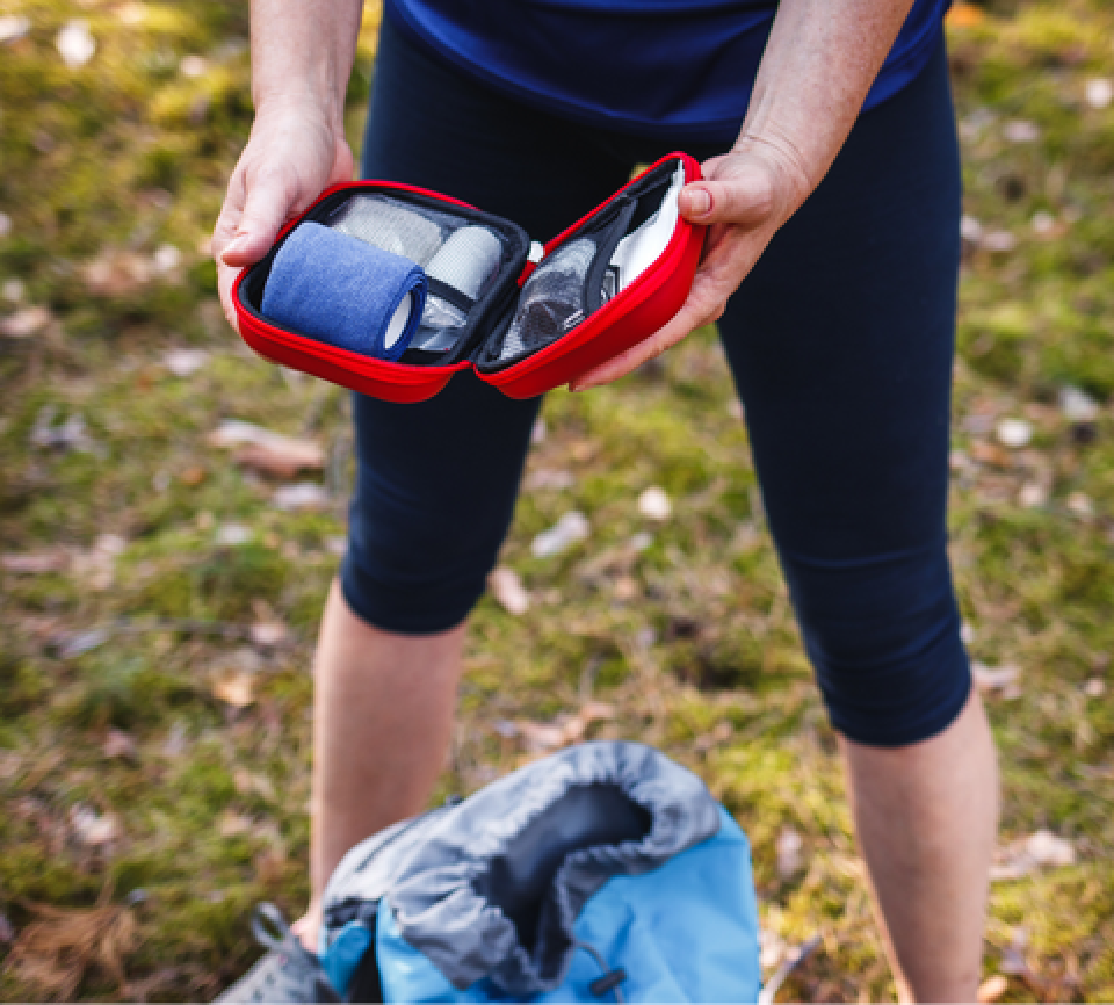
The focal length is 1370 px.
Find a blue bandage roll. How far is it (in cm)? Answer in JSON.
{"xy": [344, 293], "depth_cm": 69.4}
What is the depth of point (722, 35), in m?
0.719
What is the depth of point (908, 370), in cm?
77.0
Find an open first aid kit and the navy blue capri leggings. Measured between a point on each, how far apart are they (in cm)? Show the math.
Open first aid kit: pixel (467, 288), depth ≈ 75.5 cm
Navy blue capri leggings: pixel (787, 365), depth ≈ 77.3 cm
Difference across the image ≈ 18.4 cm
Depth difference = 77.3 - 75.5 = 1.8 cm
Total distance = sqrt(difference across the image^2 + depth difference^2) = sqrt(18.4^2 + 1.8^2) = 18.5 cm
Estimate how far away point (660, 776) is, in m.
0.908
